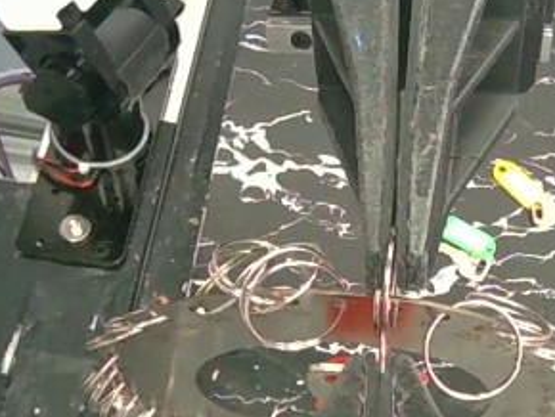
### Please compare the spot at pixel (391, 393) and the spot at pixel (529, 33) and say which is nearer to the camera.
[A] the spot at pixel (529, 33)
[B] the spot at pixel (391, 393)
B

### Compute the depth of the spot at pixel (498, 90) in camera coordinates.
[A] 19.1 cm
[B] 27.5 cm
A

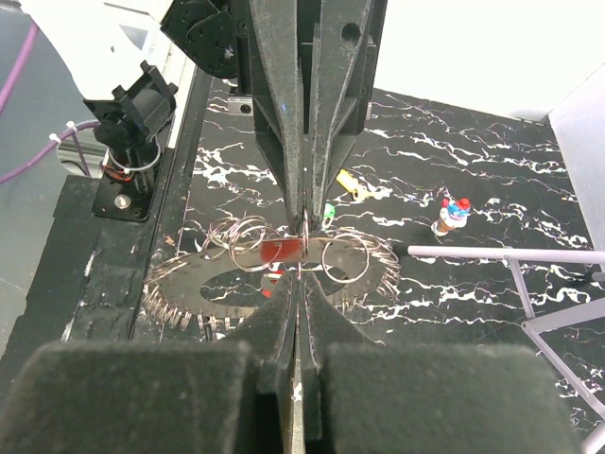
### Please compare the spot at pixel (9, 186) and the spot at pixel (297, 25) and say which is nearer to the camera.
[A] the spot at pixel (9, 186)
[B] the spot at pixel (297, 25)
B

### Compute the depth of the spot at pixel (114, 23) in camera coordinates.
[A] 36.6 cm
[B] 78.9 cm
A

